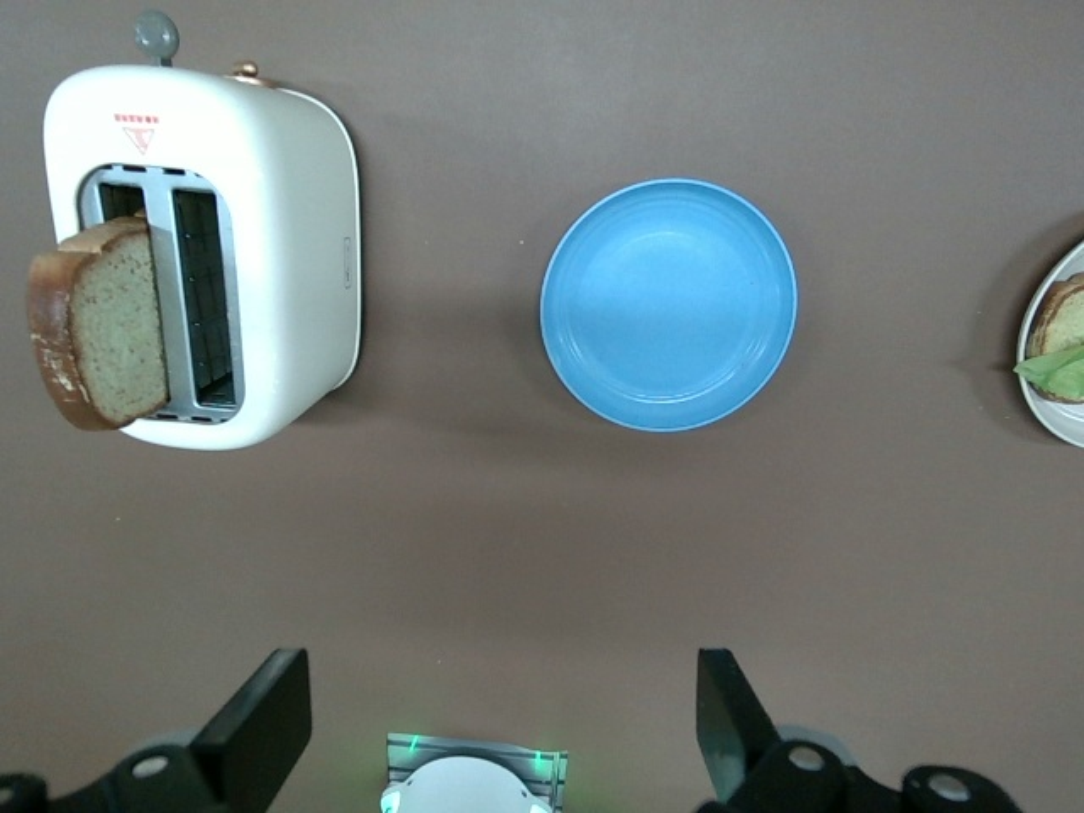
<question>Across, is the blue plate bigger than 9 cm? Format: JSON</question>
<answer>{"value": true}</answer>
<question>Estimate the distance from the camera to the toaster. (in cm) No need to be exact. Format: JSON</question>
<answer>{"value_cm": 36}</answer>
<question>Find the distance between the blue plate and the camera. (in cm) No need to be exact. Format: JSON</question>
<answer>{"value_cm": 52}</answer>
